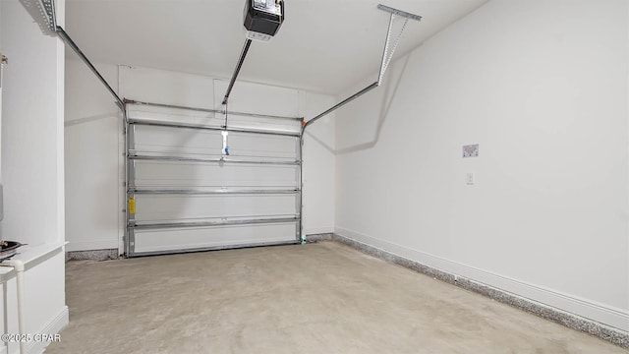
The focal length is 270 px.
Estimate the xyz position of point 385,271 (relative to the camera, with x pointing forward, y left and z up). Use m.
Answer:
(3.41, -0.90, -1.20)

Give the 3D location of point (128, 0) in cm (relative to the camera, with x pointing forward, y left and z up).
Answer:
(266, 183, 173)

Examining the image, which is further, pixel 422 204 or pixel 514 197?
pixel 422 204

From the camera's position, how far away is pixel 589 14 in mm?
2020

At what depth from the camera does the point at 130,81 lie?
4.18 meters

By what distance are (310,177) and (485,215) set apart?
3.21 m

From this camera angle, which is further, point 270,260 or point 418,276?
point 270,260

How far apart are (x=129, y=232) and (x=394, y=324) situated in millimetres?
3997

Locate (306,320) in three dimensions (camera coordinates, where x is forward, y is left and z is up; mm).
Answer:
(2191, 68, -1158)

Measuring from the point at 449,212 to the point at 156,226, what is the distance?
4205mm

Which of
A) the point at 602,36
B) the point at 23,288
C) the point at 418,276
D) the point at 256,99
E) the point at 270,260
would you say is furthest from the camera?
the point at 256,99

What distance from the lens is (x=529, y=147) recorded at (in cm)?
235

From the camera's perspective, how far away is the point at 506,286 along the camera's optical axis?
2484 millimetres

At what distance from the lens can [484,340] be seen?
1900mm

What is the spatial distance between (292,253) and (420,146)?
2.54 meters

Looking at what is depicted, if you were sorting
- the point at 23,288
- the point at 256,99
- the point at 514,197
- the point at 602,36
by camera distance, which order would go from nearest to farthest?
the point at 23,288, the point at 602,36, the point at 514,197, the point at 256,99

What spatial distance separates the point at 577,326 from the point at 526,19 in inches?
99.8

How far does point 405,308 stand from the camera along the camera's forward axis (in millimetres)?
2395

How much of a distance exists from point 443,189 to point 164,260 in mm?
3945

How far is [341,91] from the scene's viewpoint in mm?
5363

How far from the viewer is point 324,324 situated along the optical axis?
213cm

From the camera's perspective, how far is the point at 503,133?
2553 mm

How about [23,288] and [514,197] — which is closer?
[23,288]
